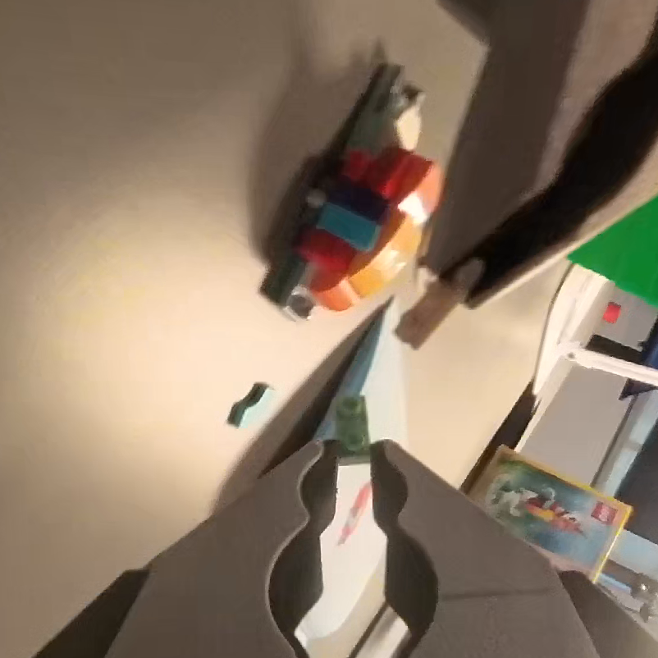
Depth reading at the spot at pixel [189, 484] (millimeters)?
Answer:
208 millimeters
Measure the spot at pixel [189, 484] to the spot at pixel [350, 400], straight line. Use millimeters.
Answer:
79 millimeters
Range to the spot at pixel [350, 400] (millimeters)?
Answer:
157 millimeters
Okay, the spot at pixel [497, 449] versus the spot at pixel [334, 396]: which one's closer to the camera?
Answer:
the spot at pixel [334, 396]
